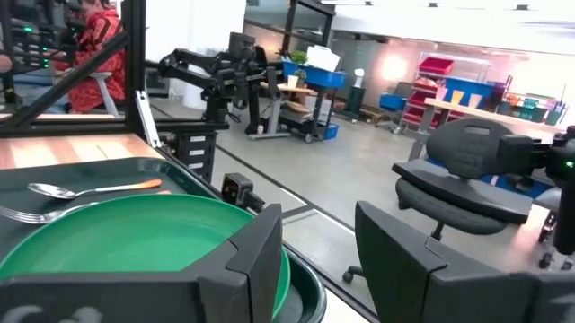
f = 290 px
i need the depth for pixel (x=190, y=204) Somewhere near 0.39 metres.
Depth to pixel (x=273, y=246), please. Roughly 0.08 metres from the viewpoint.
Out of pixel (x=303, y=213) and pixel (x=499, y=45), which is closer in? pixel (x=303, y=213)
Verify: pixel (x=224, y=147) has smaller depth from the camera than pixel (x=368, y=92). yep
